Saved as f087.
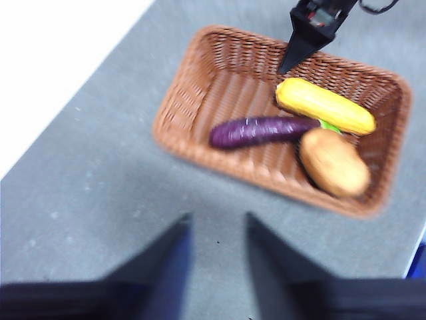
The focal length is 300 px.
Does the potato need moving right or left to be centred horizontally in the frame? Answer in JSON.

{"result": "left"}

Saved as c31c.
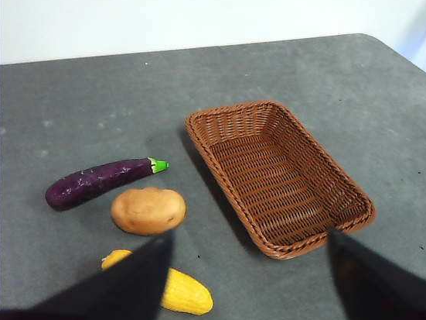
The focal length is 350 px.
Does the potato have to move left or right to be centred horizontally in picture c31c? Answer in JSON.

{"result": "right"}

